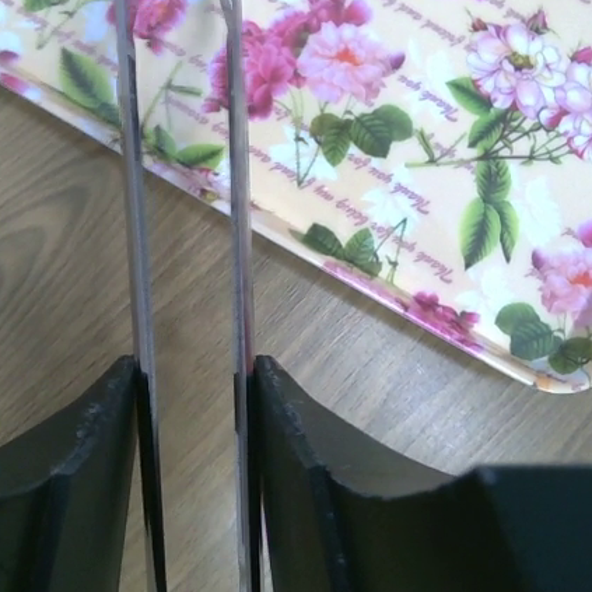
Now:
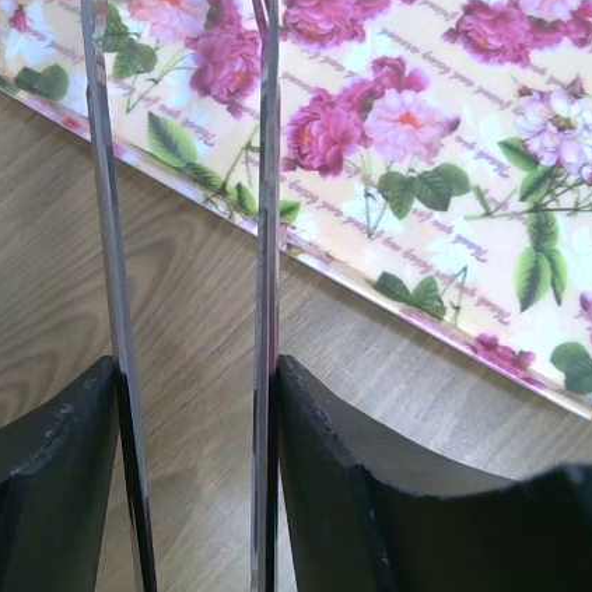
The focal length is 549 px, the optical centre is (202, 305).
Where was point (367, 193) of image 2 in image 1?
[298, 137]
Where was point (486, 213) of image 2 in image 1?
[430, 160]
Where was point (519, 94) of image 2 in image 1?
[473, 28]
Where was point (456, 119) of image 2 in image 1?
[401, 56]
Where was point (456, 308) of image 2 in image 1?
[393, 264]
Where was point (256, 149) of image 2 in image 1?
[177, 89]
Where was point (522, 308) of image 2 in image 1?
[467, 265]
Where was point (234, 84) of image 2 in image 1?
[155, 17]
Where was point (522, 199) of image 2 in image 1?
[471, 145]
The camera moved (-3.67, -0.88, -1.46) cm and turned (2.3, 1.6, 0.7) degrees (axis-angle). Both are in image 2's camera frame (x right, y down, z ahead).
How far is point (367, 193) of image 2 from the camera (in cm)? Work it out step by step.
Same point in image 1: (298, 137)
Lens distortion: small
Without the rotation = (298, 137) rotated by (-2.3, -1.6, -0.7) degrees = (279, 160)
Disparity in x = 279 - 367 = -88 px
Pixels from centre = 279 - 202 = 77 px
Depth = (focal length * move right - pixels from centre * move ahead) / disparity = (549 * (-3.67) - 77 * (-1.46)) / (-88) = (-2014.83 - (-112.42)) / (-88) = -1902.41 / (-88) = 21.6 cm
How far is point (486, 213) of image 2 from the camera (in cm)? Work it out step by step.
Same point in image 1: (430, 160)
Lens distortion: small
Without the rotation = (430, 160) rotated by (-2.3, -1.6, -0.7) degrees = (409, 182)
Disparity in x = 409 - 486 = -77 px
Pixels from centre = 409 - 202 = 207 px
Depth = (focal length * move right - pixels from centre * move ahead) / disparity = (549 * (-3.67) - 207 * (-1.46)) / (-77) = (-2014.83 - (-302.22)) / (-77) = -1712.61 / (-77) = 22.2 cm
